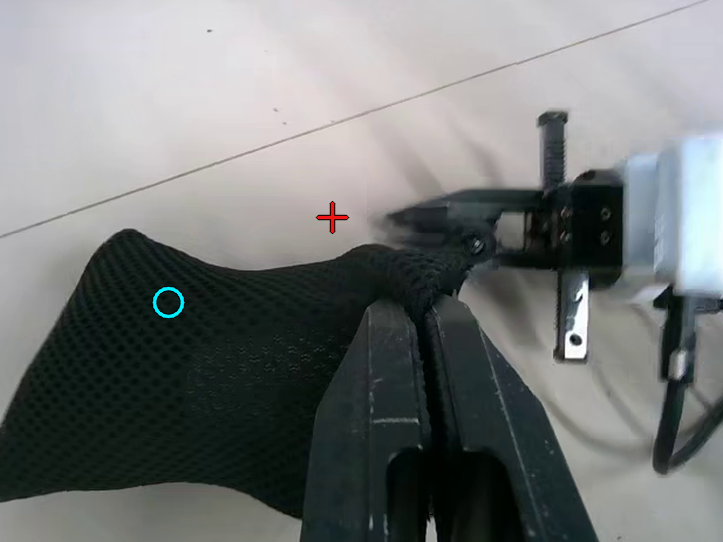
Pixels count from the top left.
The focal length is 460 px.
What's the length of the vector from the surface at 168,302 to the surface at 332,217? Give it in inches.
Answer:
The segment joining the surface at 168,302 and the surface at 332,217 has a length of 3.8 inches.
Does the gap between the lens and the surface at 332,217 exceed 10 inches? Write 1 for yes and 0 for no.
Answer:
0
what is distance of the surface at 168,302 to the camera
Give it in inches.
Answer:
From the lens, the surface at 168,302 is about 5.7 inches away.
